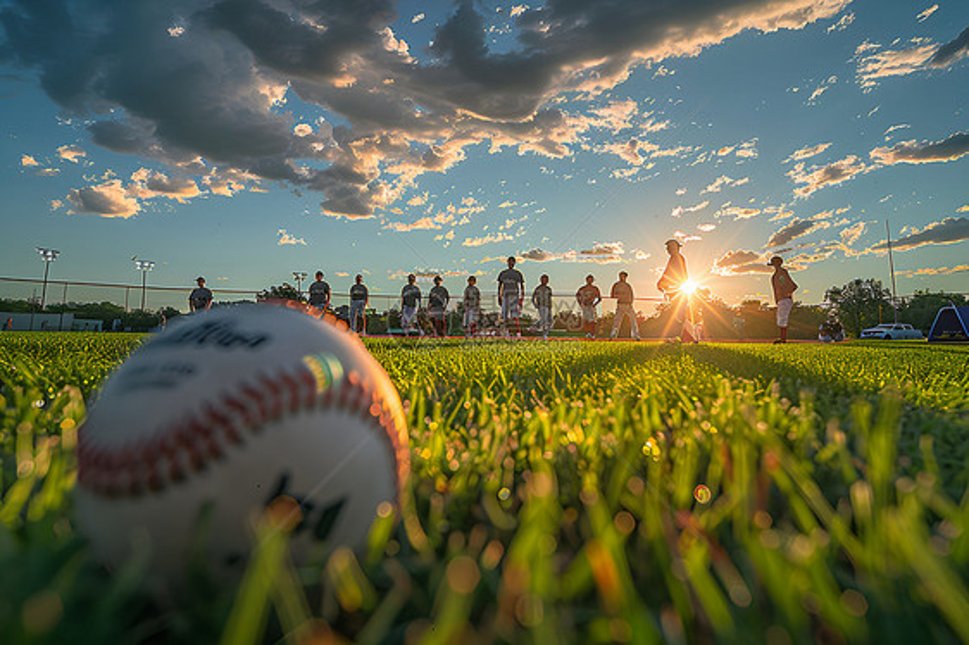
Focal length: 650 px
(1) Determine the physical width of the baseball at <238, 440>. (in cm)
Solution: About 7.3 cm
